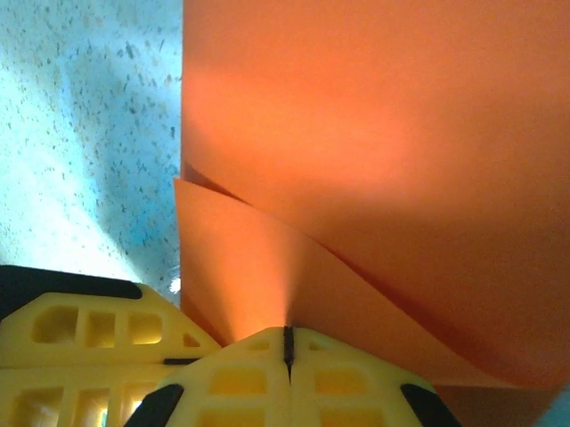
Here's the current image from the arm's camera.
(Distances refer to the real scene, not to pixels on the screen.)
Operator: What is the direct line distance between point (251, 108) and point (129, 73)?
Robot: 5.5 centimeters
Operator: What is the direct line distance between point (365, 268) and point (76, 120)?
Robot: 13.8 centimeters
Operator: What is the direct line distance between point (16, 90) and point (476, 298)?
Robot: 22.9 centimeters
